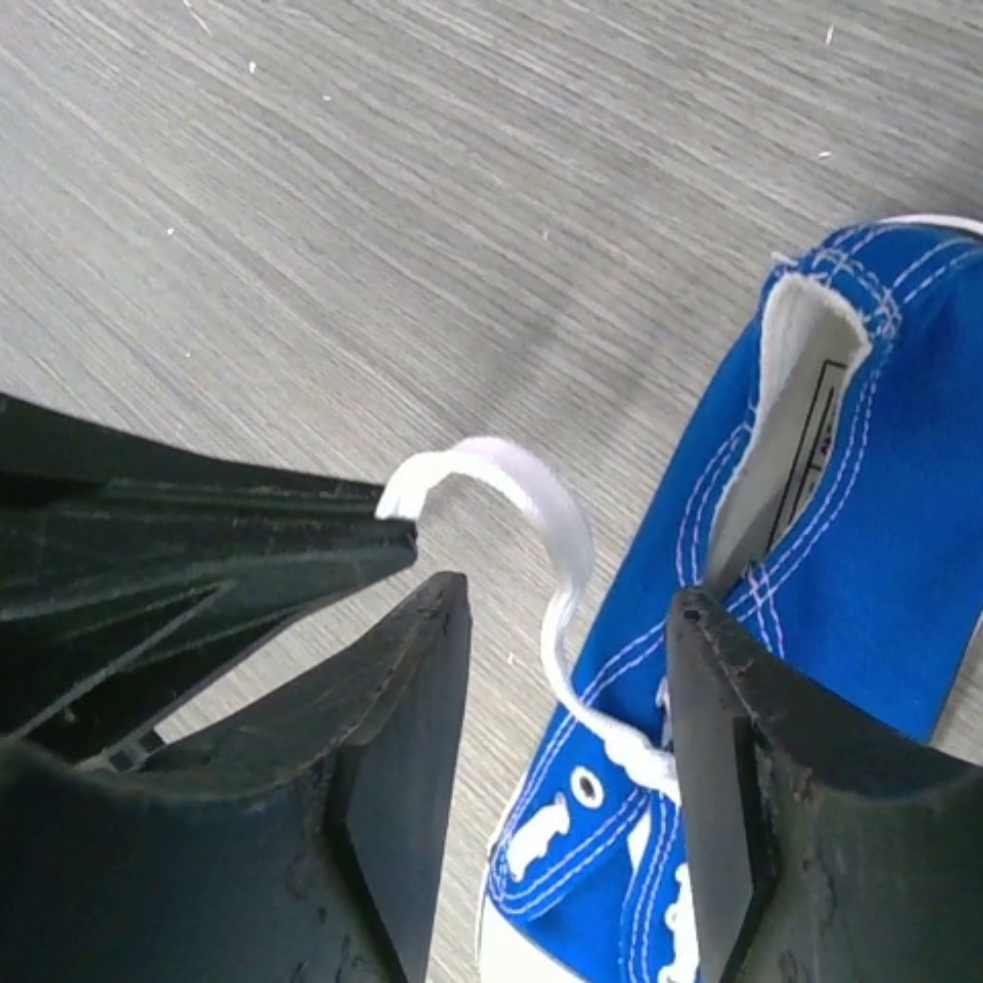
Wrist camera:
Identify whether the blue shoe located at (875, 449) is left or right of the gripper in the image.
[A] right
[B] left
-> [A] right
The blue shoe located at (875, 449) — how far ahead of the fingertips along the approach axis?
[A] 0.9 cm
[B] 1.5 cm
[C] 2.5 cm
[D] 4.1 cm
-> [C] 2.5 cm
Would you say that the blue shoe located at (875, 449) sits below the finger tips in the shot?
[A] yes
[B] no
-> [B] no
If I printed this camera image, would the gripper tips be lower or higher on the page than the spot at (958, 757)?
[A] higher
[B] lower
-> [A] higher
